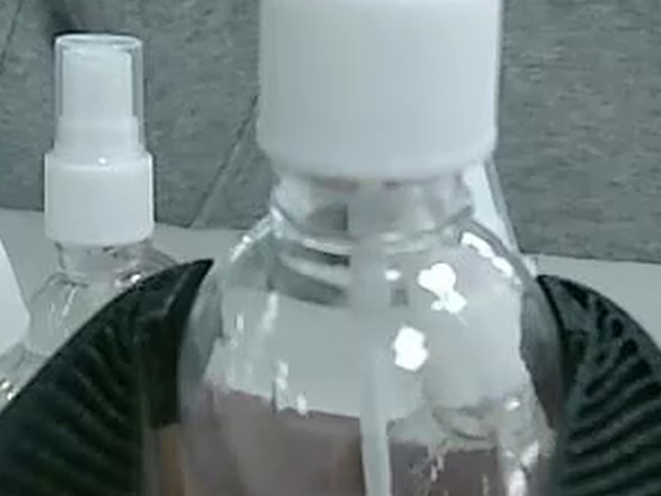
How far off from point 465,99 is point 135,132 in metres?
0.140

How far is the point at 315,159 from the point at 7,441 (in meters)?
0.040

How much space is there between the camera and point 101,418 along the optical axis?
0.106 metres

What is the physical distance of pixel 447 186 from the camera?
104mm

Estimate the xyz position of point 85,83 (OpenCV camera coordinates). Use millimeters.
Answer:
(-51, -35, 213)

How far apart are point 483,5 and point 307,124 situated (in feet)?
0.067

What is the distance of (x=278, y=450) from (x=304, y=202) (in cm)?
2.7

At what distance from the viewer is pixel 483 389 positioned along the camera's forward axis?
108 mm

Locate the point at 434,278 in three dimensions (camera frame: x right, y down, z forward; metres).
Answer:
(0.011, 0.003, 0.106)

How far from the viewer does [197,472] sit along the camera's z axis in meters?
0.113

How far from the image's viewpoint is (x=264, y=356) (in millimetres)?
109

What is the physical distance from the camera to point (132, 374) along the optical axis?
0.112m

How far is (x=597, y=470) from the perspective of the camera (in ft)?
0.319

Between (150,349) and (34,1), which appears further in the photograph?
(34,1)

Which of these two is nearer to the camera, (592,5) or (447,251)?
(447,251)

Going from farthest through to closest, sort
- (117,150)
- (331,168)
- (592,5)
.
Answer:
(592,5)
(117,150)
(331,168)

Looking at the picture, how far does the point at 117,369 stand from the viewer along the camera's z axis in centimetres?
11.3

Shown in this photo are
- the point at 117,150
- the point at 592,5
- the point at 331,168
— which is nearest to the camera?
the point at 331,168

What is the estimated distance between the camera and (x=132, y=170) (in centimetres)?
22.3

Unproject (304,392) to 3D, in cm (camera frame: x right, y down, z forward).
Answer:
(-0.3, 1.5, 10.7)

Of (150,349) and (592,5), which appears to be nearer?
(150,349)

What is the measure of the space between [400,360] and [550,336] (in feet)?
0.070

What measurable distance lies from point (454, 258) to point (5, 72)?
0.420 meters
